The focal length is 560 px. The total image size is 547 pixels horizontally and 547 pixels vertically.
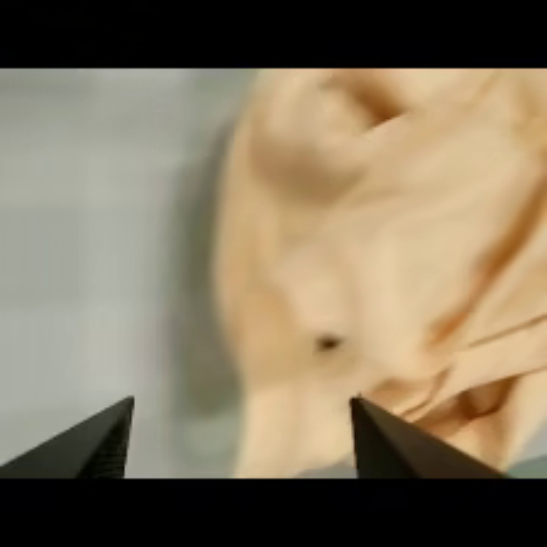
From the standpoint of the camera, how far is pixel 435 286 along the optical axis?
31.6cm

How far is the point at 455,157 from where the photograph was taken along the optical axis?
31.3 centimetres

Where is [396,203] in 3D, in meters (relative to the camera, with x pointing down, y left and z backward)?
(-0.054, -0.086, -0.303)

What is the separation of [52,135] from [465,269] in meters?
0.232

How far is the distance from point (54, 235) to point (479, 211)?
0.759 feet

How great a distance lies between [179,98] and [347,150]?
90mm

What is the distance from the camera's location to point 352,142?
292 millimetres

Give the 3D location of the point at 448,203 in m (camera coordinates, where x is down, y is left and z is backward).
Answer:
(-0.055, -0.117, -0.310)

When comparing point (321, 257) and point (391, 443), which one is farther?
point (321, 257)

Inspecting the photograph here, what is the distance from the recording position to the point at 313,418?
0.999ft

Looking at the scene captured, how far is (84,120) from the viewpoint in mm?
251

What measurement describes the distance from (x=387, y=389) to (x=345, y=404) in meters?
0.026

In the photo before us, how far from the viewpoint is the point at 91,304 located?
0.265 meters

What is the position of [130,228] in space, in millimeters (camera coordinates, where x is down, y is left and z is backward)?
(-36, 51, -266)

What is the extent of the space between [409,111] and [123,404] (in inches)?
8.90

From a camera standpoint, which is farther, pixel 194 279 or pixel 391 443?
pixel 194 279

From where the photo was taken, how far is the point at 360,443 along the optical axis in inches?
7.36

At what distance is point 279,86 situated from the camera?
28.2cm

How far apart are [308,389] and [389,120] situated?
15.2 centimetres

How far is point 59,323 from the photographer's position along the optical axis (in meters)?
0.261
